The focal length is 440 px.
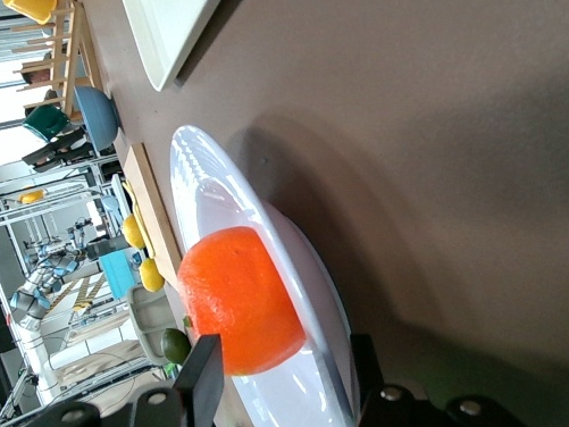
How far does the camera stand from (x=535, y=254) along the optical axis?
0.318 ft

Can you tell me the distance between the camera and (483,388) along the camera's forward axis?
12.9 centimetres

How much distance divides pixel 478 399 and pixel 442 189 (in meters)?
0.054

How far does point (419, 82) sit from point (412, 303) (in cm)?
7.6

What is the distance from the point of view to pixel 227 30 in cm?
22.1

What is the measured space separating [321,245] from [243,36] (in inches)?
4.13

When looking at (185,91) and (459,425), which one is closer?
(459,425)

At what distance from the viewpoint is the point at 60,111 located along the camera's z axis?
39.59 inches

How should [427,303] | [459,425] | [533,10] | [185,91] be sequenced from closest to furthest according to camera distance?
1. [533,10]
2. [459,425]
3. [427,303]
4. [185,91]

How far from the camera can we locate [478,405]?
0.105 metres

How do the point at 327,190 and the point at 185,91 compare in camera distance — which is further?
the point at 185,91

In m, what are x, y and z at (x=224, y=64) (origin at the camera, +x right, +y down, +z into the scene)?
(-0.033, -0.083, 0.242)

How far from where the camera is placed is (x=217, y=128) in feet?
0.956

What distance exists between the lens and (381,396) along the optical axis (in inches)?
4.52

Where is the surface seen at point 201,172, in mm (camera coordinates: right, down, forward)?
(-43, -22, 235)

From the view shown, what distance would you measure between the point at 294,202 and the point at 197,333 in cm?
7.5

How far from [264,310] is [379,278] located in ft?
0.182

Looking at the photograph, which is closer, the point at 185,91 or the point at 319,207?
the point at 319,207

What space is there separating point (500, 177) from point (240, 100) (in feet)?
0.539

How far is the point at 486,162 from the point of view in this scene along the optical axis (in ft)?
0.331

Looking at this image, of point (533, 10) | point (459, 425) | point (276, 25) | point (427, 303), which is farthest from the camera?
point (276, 25)

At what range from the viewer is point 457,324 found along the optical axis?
0.429 feet

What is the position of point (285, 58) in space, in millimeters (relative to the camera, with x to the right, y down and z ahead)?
(1, -63, 175)
